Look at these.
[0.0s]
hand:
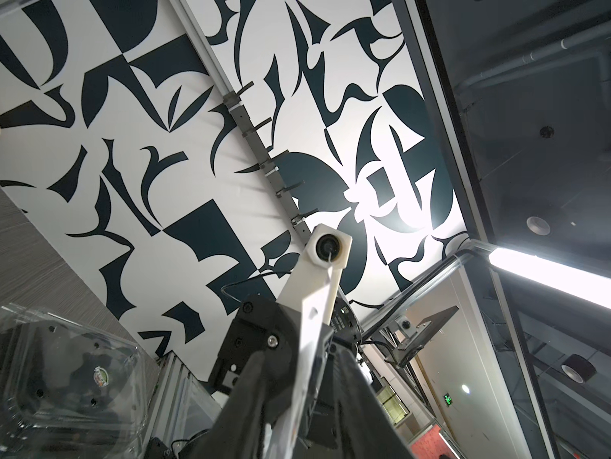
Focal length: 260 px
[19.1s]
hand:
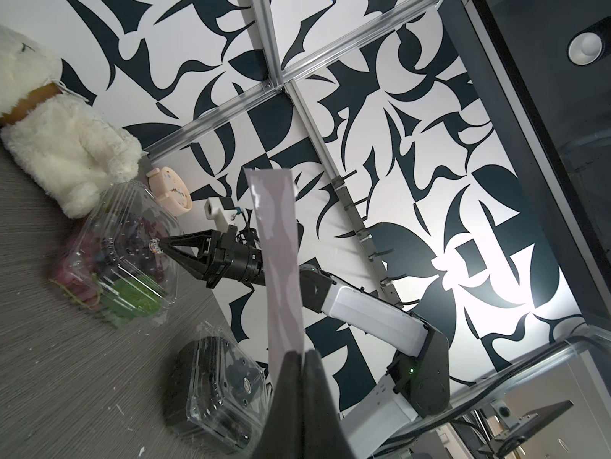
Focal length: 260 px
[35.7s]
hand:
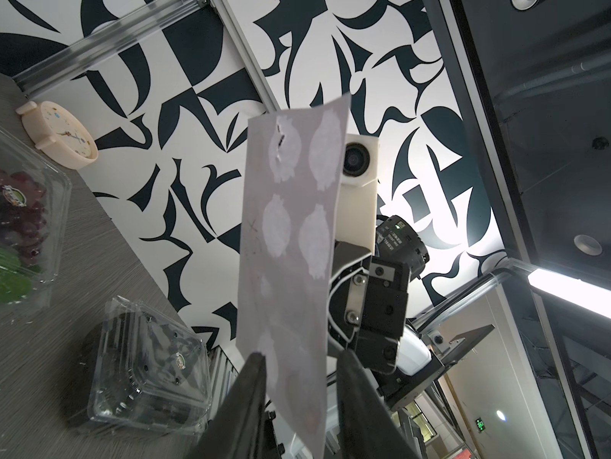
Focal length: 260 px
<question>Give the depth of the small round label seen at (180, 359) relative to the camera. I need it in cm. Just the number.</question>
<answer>41.1</answer>
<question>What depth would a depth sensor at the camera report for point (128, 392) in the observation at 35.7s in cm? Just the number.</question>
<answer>30.9</answer>
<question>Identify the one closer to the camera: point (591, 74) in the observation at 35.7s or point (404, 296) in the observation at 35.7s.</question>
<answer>point (404, 296) in the observation at 35.7s</answer>
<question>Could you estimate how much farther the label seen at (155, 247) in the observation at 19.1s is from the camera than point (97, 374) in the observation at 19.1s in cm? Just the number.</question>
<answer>8.2</answer>
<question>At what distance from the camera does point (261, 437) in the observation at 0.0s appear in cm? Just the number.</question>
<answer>7.6</answer>
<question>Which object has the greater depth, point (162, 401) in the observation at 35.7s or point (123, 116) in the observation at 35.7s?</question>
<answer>point (123, 116) in the observation at 35.7s</answer>
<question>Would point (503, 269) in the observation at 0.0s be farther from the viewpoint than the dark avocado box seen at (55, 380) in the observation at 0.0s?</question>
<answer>Yes</answer>
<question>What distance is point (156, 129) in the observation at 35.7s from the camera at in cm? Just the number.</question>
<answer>60.9</answer>
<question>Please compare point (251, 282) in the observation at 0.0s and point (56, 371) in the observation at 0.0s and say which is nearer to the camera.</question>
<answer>point (56, 371) in the observation at 0.0s</answer>
